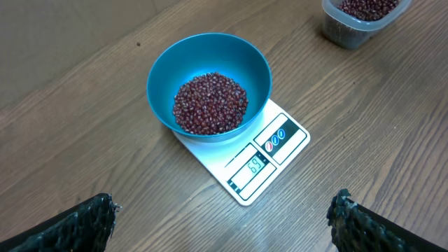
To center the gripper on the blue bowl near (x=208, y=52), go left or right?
Left

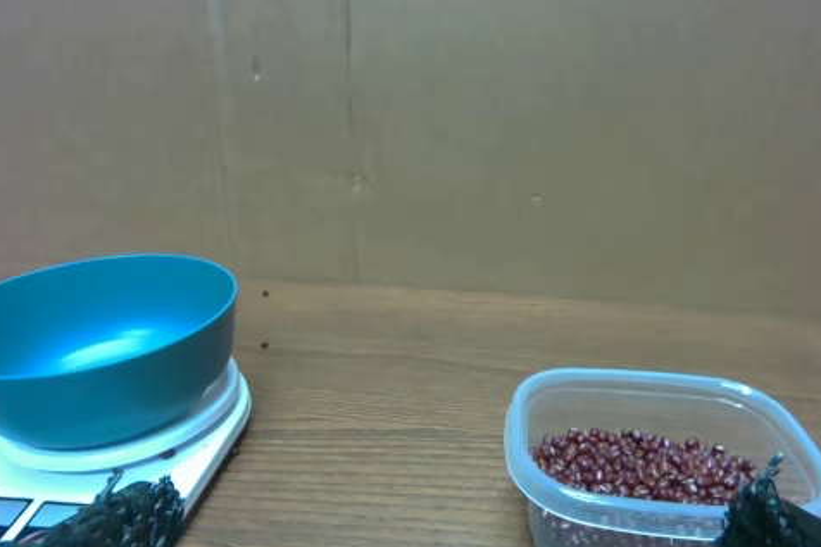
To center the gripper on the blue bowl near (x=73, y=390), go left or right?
Left

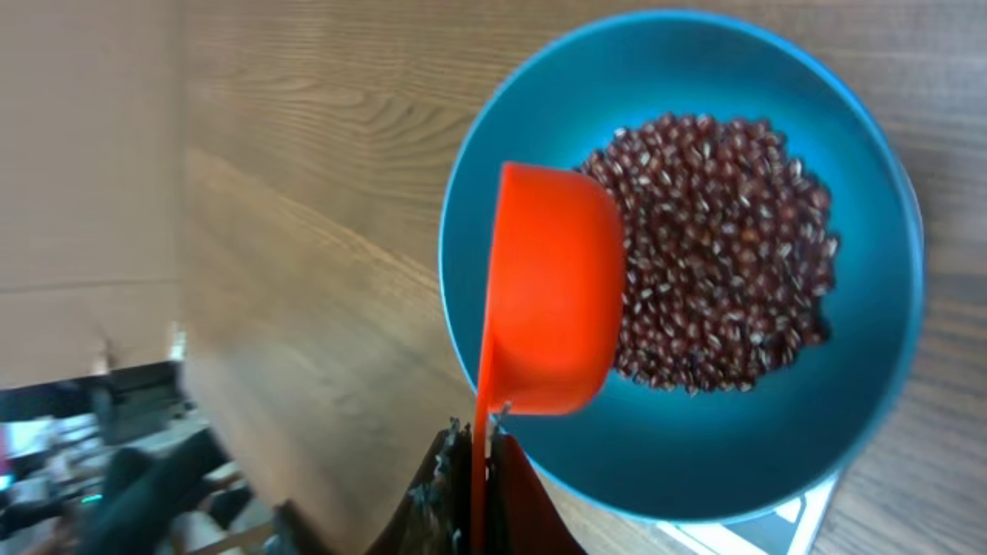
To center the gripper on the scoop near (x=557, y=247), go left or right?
Right

